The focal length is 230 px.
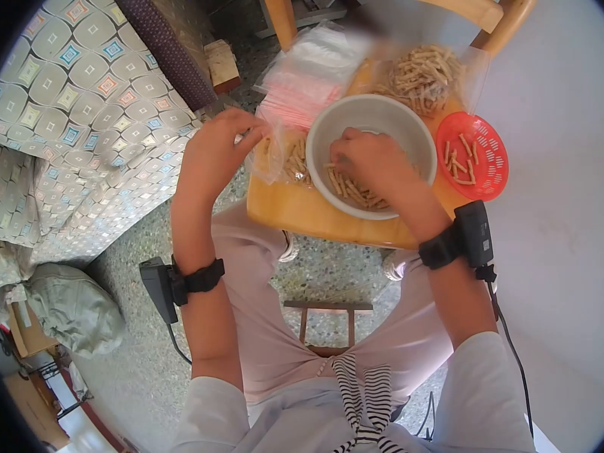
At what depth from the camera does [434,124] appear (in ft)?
1.173

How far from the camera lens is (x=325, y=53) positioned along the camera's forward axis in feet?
1.168

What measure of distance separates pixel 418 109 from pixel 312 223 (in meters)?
0.278

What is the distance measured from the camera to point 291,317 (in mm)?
834

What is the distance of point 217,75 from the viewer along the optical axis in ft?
1.255

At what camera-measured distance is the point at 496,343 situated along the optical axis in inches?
6.53

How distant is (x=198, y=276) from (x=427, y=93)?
43.2 cm

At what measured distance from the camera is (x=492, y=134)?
0.994 ft

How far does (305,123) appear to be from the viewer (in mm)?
358

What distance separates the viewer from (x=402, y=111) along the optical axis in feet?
0.997

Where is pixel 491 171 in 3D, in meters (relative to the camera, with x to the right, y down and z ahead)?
(0.361, -0.107, 0.326)

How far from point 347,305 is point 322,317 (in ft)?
0.358

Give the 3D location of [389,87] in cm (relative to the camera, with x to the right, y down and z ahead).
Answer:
(15.2, -25.1, 34.0)

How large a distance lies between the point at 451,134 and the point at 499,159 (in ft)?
0.362

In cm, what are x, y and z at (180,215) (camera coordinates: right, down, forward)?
(-12.9, -1.1, 22.3)

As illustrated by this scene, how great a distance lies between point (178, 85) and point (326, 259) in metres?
0.693

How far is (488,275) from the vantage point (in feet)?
0.633
